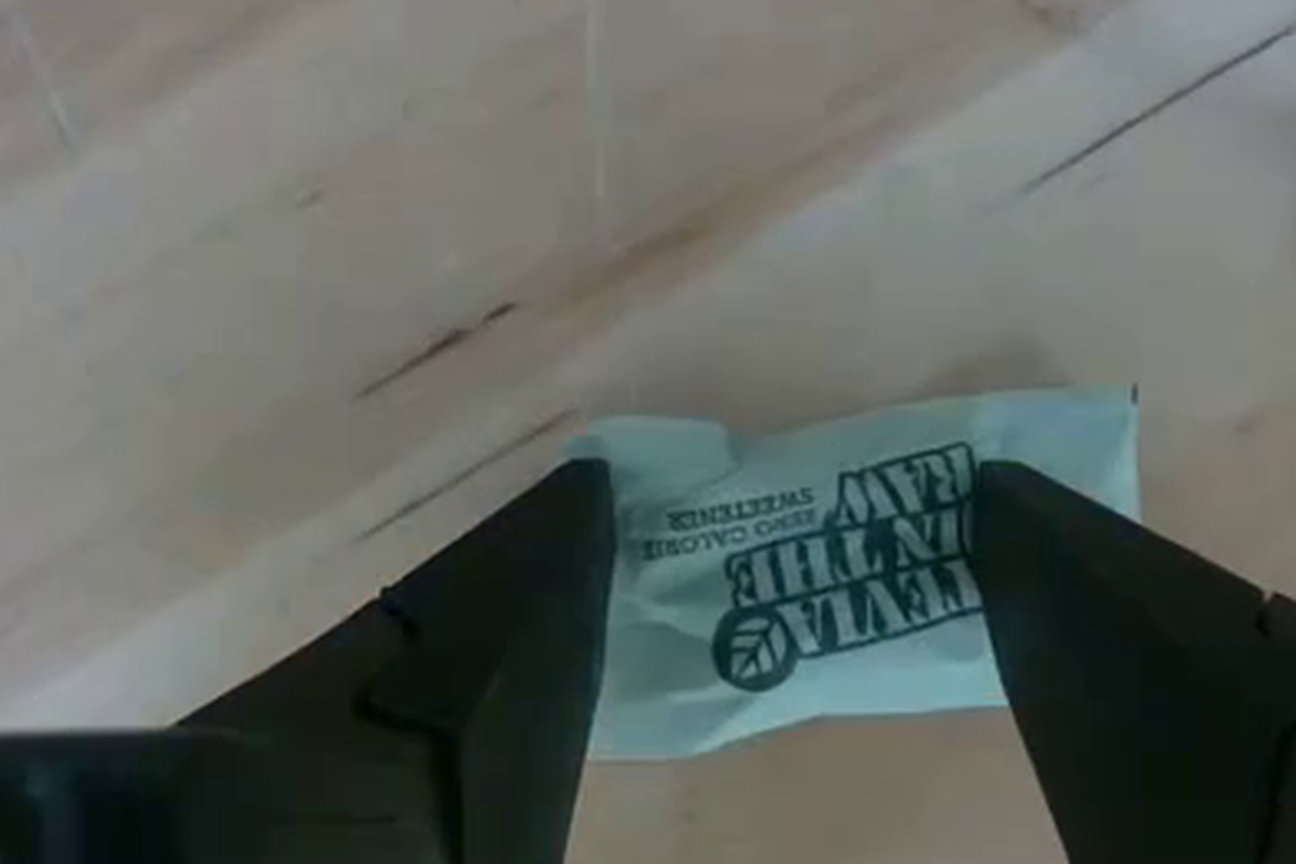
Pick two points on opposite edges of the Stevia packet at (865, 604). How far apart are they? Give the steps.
Real size: about 2.8 cm
Opposite edges: (853, 417), (873, 713)
Size in the image = sqrt((873 - 853)^2 + (713 - 417)^2) = 297 px
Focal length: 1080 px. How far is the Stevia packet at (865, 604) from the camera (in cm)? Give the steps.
Distance = focal length * real size / size in the image = 1080 * 2.8 / 297 = 10.2 cm
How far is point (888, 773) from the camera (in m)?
0.113
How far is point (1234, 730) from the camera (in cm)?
6.6
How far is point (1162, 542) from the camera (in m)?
0.084
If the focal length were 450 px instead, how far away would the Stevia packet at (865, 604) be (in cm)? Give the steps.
Distance = focal length * real size / size in the image = 450 * 2.8 / 297 = 4.2 cm
